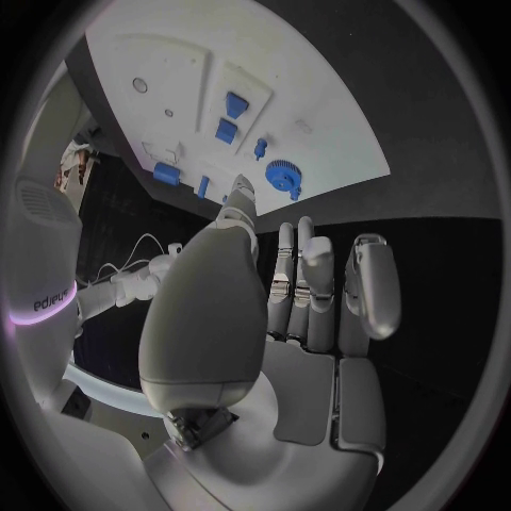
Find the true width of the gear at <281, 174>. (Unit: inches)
About 2.3 in.
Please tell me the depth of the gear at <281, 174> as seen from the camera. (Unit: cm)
About 19.9 cm.
